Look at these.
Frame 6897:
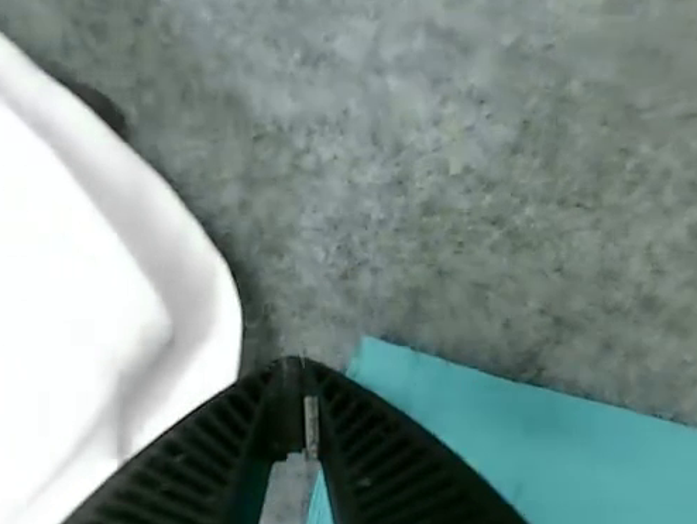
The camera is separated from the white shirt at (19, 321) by nine centimetres.
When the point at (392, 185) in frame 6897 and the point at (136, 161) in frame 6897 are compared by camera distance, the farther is the point at (392, 185) in frame 6897.
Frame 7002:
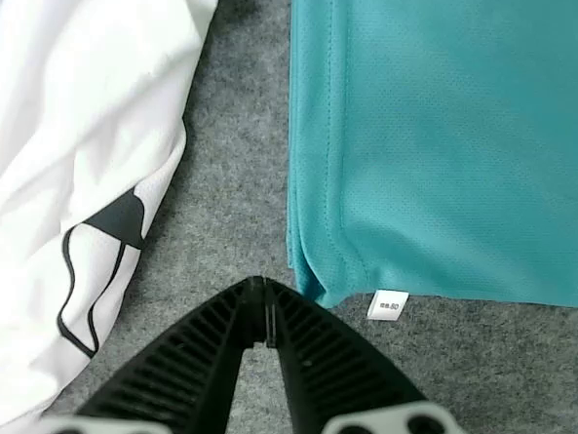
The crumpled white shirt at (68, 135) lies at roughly fourteen centimetres from the camera.
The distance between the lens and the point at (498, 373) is twenty-one centimetres.
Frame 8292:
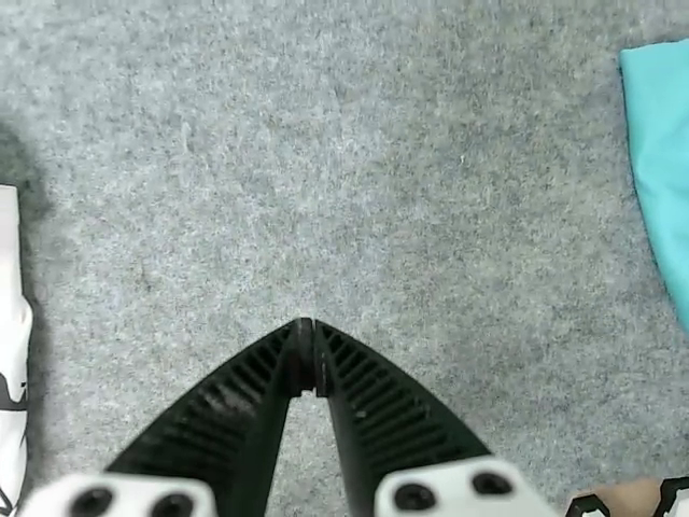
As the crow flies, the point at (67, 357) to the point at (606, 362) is twenty-eight centimetres.
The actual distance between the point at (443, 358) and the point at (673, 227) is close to thirteen centimetres.
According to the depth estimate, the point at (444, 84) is twenty-three centimetres from the camera.
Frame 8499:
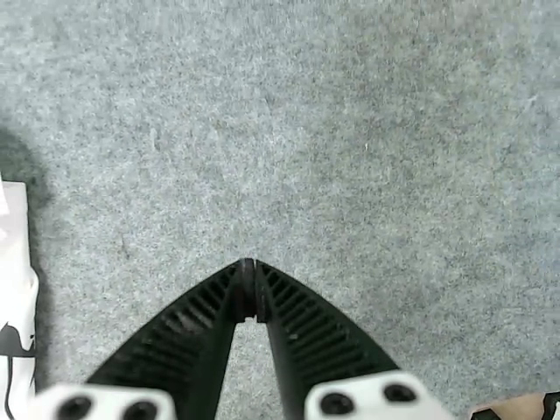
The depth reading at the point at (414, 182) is twenty-five centimetres.
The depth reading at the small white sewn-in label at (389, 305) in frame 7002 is twenty centimetres.
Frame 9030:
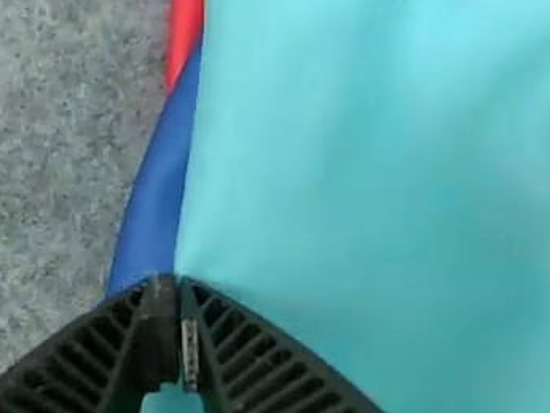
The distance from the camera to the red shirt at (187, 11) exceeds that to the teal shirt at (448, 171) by four centimetres.
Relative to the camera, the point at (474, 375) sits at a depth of seventeen centimetres.
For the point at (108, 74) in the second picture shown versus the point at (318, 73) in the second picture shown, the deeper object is the point at (318, 73) in the second picture shown.
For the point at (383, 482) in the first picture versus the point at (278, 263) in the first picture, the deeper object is the point at (278, 263) in the first picture.
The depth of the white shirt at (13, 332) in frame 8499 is twenty-four centimetres.
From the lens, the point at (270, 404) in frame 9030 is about ten centimetres away.
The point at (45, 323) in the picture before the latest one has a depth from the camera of twenty-six centimetres.
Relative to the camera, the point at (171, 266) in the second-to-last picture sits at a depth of twenty-six centimetres.
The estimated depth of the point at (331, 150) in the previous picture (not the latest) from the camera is twenty-five centimetres.
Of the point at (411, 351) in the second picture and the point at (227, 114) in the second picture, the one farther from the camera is the point at (411, 351) in the second picture.
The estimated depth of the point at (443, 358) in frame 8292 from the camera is twenty-five centimetres.
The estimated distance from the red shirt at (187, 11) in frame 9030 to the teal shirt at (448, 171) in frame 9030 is nine centimetres.
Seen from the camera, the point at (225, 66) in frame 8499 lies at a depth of twenty-five centimetres.
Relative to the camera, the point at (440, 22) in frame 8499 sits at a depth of twenty-five centimetres.
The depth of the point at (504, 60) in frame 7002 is sixteen centimetres.
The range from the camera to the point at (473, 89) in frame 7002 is seventeen centimetres.
